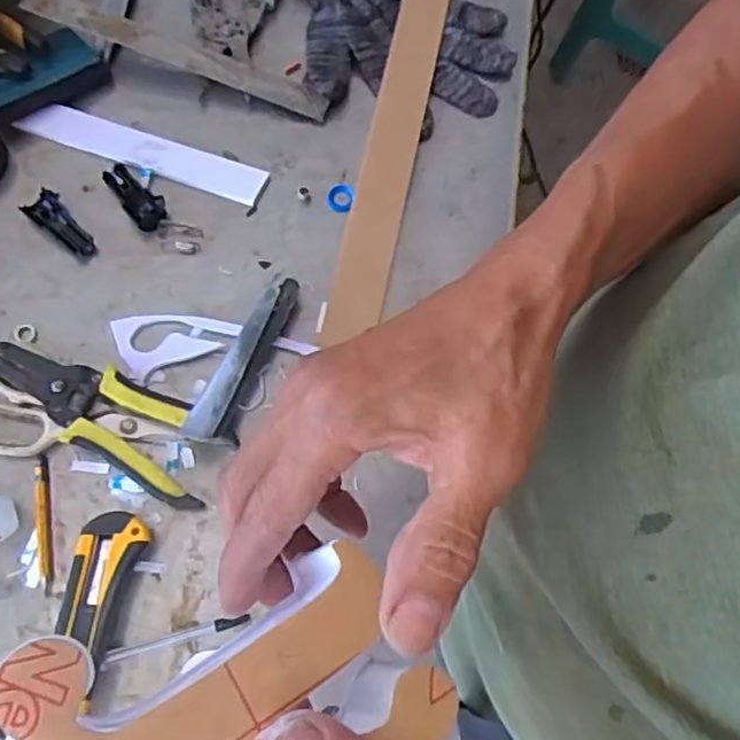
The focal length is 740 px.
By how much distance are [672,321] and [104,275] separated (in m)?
0.411

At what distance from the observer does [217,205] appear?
56.4 centimetres

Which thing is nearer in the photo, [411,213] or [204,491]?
[204,491]

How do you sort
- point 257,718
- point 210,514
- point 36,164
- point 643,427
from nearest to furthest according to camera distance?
point 257,718 → point 643,427 → point 210,514 → point 36,164

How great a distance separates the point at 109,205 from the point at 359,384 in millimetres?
396

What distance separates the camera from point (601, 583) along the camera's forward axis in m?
0.268

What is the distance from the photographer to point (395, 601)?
217mm

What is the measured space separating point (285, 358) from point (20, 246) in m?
0.219

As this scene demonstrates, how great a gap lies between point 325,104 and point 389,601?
0.465 m

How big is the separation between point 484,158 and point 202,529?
1.163ft

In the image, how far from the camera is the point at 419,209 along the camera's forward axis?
1.892ft

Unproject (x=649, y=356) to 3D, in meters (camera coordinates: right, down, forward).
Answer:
(0.102, -0.005, 0.273)

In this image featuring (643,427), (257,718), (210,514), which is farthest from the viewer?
(210,514)

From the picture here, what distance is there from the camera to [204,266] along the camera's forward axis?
1.804 ft

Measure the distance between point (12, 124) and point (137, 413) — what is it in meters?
0.262

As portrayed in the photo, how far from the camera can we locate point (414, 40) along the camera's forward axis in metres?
0.619

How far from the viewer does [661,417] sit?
0.263 meters

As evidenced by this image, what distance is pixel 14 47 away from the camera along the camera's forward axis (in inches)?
22.89

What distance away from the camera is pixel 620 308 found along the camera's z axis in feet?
1.038

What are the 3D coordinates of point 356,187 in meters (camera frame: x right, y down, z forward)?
(-0.011, -0.140, 0.572)

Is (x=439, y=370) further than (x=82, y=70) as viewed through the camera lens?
No

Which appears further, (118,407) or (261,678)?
(118,407)

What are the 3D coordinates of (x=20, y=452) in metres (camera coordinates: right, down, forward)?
(-0.233, 0.055, 0.487)
